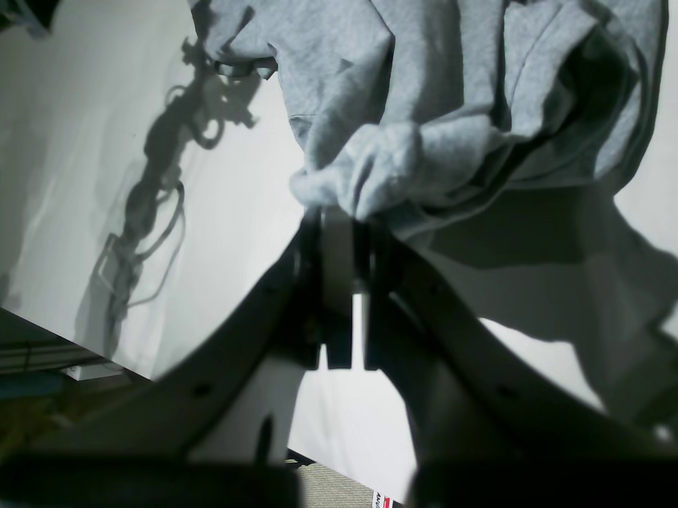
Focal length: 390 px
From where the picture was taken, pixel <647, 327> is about 0.225 m away.
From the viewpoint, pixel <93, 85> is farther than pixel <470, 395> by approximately 0.576 m.
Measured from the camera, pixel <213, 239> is 0.439 m away.
